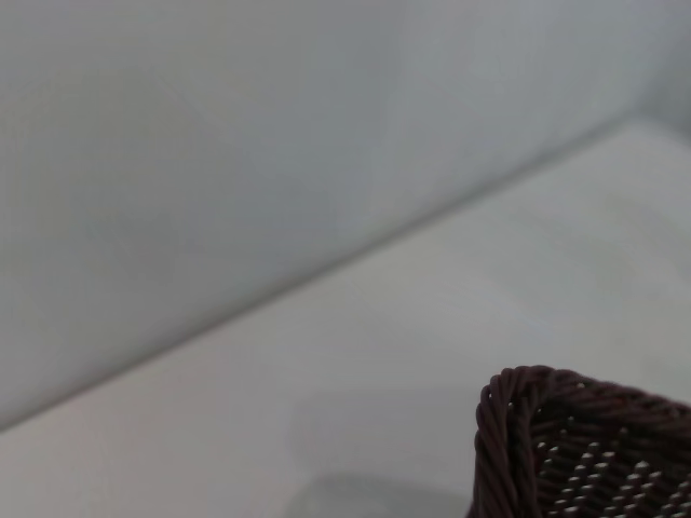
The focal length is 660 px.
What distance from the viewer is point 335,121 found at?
1.195 feet

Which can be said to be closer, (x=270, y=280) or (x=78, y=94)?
(x=78, y=94)

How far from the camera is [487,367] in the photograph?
0.411 meters

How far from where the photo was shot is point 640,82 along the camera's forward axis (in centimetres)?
63.8

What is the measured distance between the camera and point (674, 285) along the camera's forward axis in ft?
1.603

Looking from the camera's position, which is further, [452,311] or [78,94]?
[452,311]

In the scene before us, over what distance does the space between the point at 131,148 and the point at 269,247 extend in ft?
0.419

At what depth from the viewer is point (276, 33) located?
0.301 meters

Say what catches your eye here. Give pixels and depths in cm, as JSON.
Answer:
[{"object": "desk", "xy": [356, 367], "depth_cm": 39.7}]

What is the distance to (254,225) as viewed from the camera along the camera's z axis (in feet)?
1.219

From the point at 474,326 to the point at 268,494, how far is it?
180mm

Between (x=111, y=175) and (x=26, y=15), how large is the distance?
3.03 inches

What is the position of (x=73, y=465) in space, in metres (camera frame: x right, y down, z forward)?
(-0.127, 0.099, 0.321)

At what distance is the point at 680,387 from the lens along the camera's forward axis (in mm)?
415

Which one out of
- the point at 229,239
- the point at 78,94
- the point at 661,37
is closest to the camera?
the point at 78,94

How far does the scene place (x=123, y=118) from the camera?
0.890 ft

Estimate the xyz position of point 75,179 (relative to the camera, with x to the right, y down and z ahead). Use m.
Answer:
(-0.109, -0.034, 0.273)

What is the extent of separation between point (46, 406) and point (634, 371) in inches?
13.70
